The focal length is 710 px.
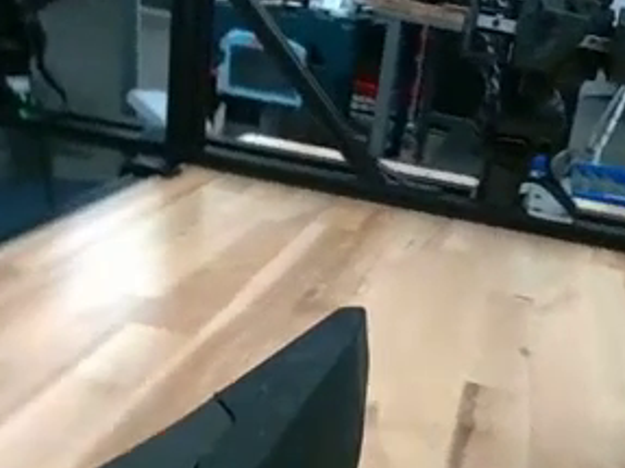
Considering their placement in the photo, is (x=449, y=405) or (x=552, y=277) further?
(x=552, y=277)

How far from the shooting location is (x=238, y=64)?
2426mm

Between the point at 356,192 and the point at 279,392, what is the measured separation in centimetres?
71.4

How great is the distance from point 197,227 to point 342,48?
6.350 feet

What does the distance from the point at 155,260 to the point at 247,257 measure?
0.072 metres

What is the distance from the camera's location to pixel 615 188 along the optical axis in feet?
7.206

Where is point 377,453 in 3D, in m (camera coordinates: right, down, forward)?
(0.036, 0.118, 0.381)

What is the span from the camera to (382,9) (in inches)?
98.09

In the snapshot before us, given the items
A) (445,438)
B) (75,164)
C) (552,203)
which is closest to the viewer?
(445,438)

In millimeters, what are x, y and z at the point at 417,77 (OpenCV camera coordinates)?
(436, -651, 2888)

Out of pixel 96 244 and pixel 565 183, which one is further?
pixel 565 183

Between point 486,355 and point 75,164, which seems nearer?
point 486,355

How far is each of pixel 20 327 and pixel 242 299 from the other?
14.2 cm

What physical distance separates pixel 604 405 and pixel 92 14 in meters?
1.423

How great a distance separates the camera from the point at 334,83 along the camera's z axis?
8.346 ft

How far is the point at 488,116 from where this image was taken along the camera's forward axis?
28.21 inches

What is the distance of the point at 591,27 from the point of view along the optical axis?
534 mm

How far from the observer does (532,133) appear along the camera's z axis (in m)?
0.711

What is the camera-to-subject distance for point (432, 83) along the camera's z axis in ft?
9.458

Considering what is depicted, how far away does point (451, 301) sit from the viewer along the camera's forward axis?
22.30 inches

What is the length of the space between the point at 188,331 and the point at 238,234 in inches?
7.21

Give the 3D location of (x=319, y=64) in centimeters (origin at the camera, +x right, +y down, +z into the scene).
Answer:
(3.0, -60.1, 251.9)

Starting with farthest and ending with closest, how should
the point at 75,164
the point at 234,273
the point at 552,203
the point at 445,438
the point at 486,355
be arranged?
the point at 75,164, the point at 552,203, the point at 234,273, the point at 486,355, the point at 445,438
